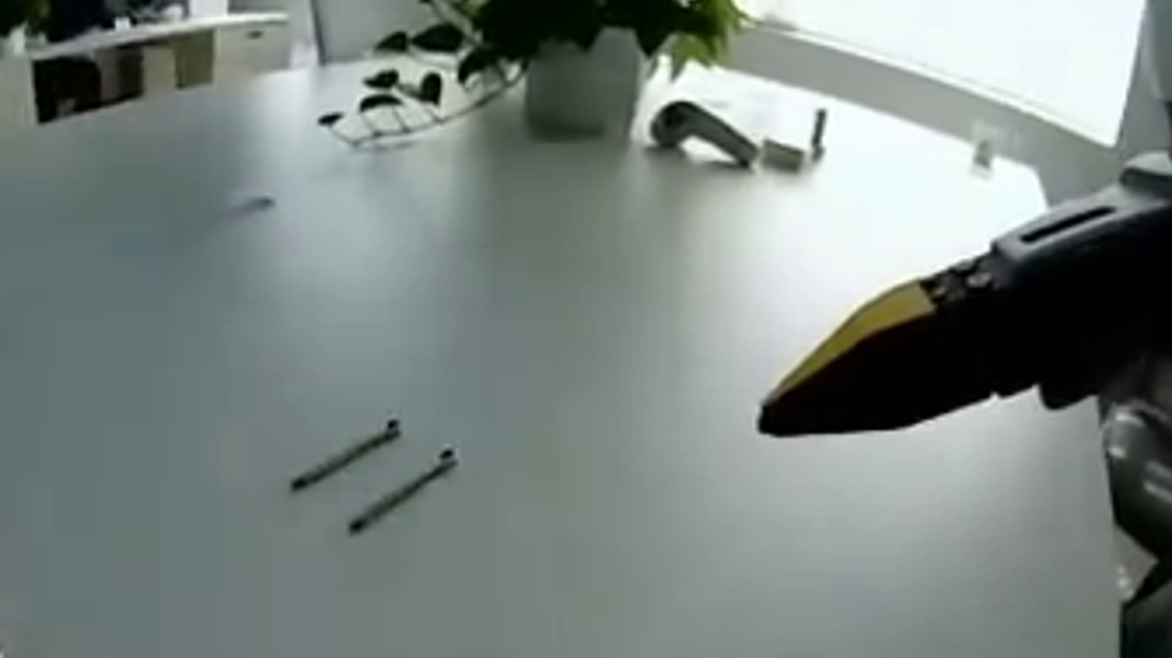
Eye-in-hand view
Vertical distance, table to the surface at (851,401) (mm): 95
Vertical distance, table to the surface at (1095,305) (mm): 132
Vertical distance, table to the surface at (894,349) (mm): 109
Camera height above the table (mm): 168
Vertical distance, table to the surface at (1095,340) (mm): 125
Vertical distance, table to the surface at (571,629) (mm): 0
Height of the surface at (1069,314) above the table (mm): 128
